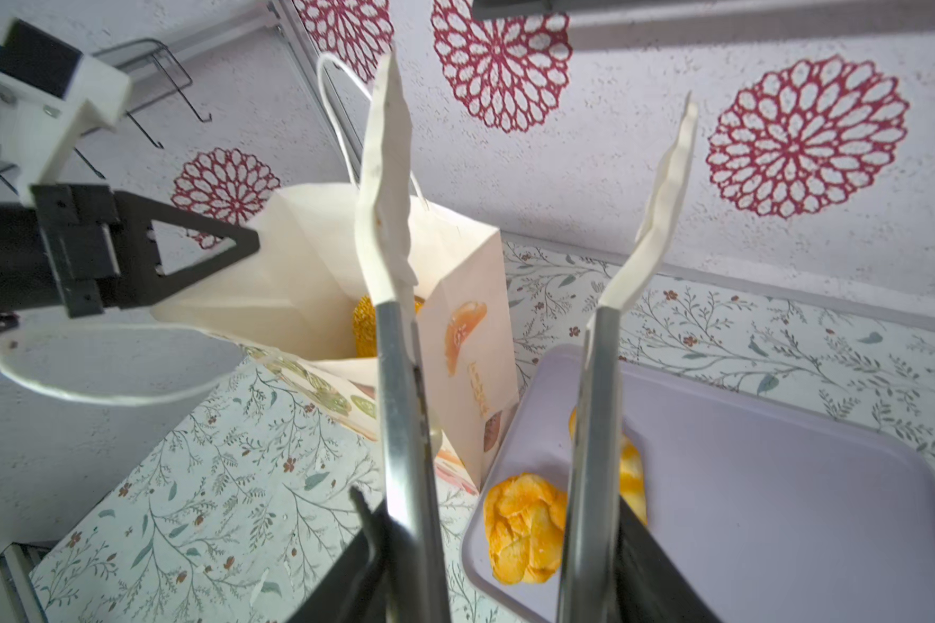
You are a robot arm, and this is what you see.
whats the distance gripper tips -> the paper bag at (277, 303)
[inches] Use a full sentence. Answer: The paper bag is located 12.5 inches from the end effector's fingertips.
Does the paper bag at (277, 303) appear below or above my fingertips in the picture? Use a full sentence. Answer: The paper bag at (277, 303) appears above the fingertips in the picture.
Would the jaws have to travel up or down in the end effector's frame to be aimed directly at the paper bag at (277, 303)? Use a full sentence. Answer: In the gripper frame, pointing straight at the paper bag at (277, 303) requires the gripper to move down.
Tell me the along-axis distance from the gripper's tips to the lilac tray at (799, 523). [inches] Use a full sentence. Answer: To be level with the lilac tray, the gripper must still advance 5.5 inches.
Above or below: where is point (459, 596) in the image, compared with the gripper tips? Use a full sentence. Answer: In the image, point (459, 596) is below the gripper tips.
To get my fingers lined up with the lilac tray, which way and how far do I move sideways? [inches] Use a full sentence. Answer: The off-center distance of the lilac tray from the gripper centerline is 10.6 inches to the right.
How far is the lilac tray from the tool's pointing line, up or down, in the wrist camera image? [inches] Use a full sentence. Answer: In the wrist view, the vertical jog that puts the tool tip in line with the lilac tray is 8.6 inches down.
